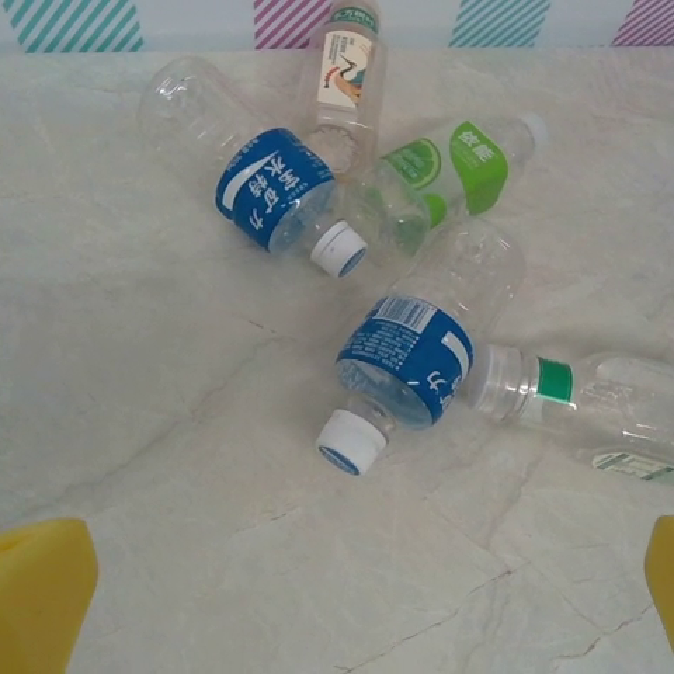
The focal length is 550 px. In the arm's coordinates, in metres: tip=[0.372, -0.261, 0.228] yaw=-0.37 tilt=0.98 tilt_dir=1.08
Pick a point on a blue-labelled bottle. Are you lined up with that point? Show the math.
Blue-labelled bottle: at (263, 179)
Where the gripper would land if lowered straight down: (295, 615)
Offset right in the image ≈ -0.034 m
Offset up in the image ≈ 0.221 m
Image right, in the arm's axes = (cos(yaw), sin(yaw)) = (cos(-0.37), sin(-0.37)) = (0.932, -0.362)
Image up, in the arm's axes = (-sin(yaw), cos(yaw)) = (0.362, 0.932)
Move = offset right · image right + offset up · image up = -0.034 · (0.932, -0.362) + 0.221 · (0.362, 0.932) = (0.048, 0.218) m
Target = tip + move = (0.372, -0.261) + (0.048, 0.218) = (0.420, -0.043) m
Distance to move = √(0.048² + 0.218²) = 0.223 m
Lined up (within 0.02 m)? 0.223 ≥ 0.02, so no
